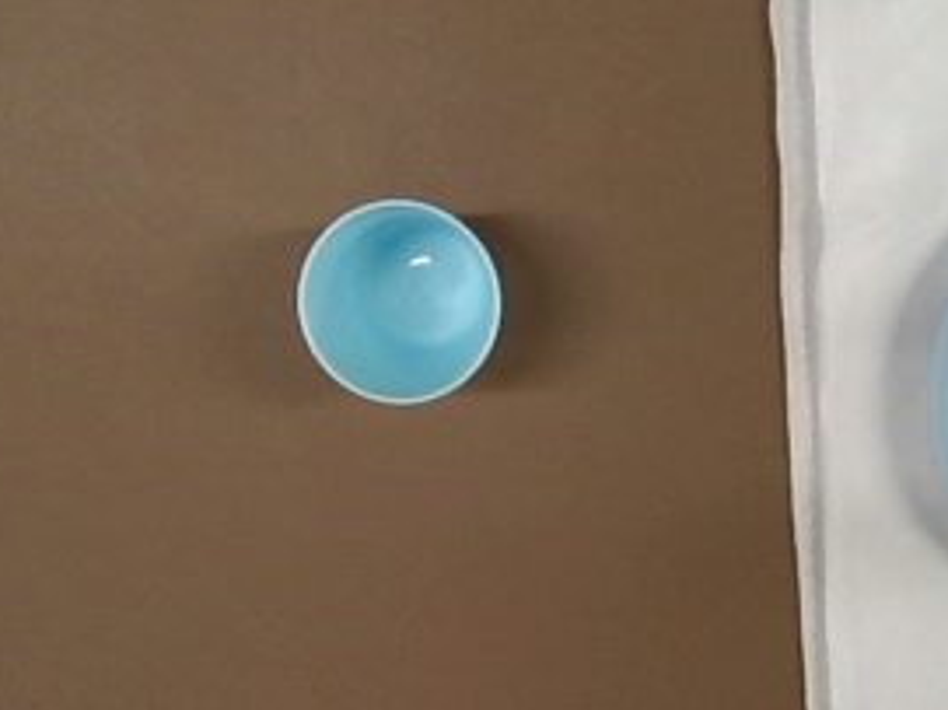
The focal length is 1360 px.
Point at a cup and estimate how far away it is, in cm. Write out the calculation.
Position in the image: (400, 302)
Edge pixels: (299, 302), (501, 302)
Apparent size = 501 − 299 = 202 px
Actual size ≈ 8.4 cm
Distance from the camera = focal length × actual size ÷ apparent size = 1360 × 8.4 ÷ 202 = 56.6 cm
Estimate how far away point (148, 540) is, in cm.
60.5
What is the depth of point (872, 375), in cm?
59.2
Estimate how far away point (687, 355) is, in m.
0.592
